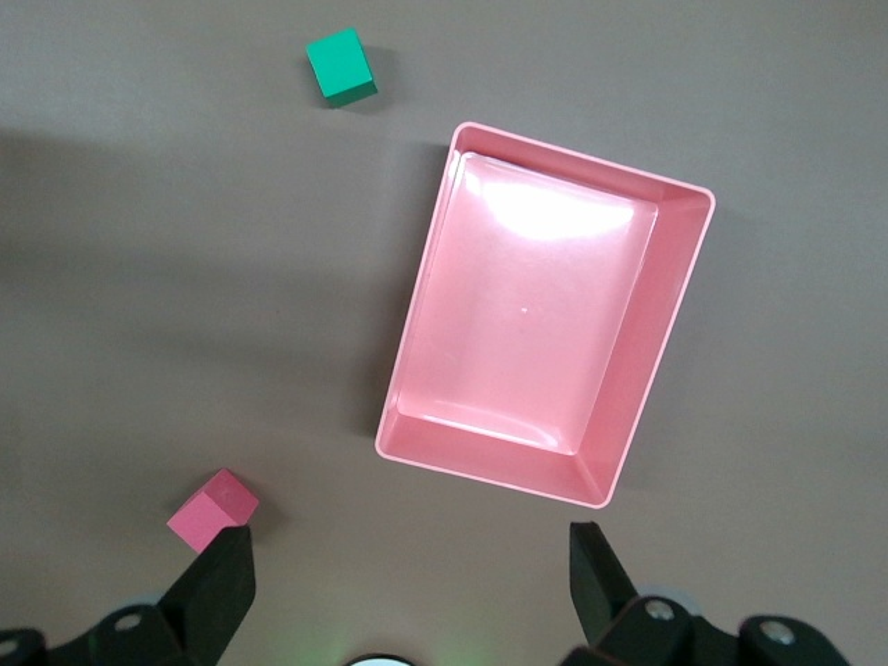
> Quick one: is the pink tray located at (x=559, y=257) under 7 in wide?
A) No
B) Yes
A
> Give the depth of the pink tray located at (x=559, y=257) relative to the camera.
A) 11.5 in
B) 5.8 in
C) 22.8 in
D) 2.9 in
C
